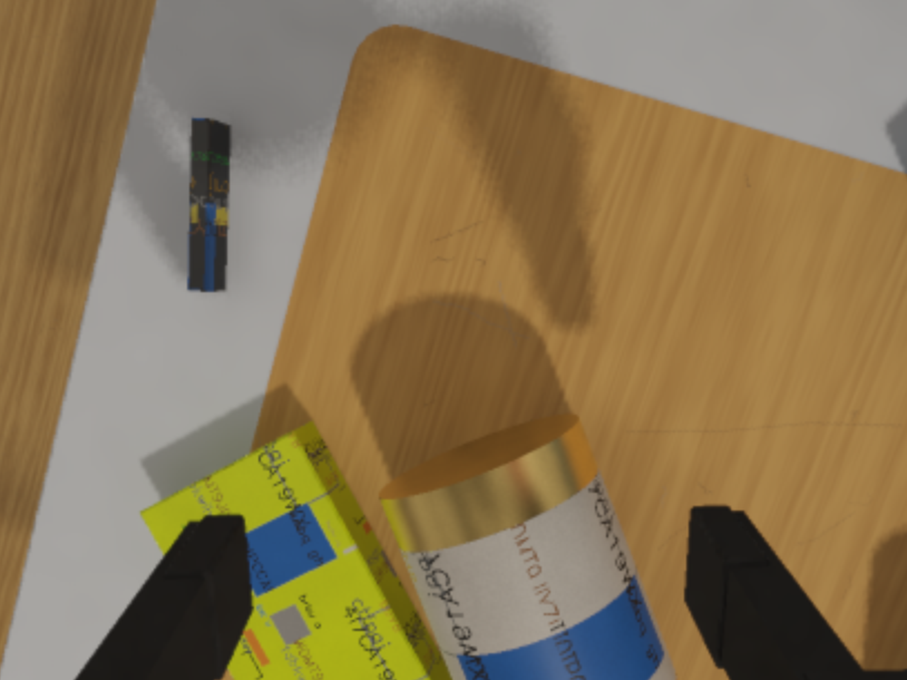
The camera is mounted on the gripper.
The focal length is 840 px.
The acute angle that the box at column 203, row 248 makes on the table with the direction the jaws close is 85°.
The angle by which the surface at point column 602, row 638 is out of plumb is 53°.
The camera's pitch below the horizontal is 79°.
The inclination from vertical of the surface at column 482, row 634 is 71°.
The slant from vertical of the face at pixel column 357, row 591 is 90°.
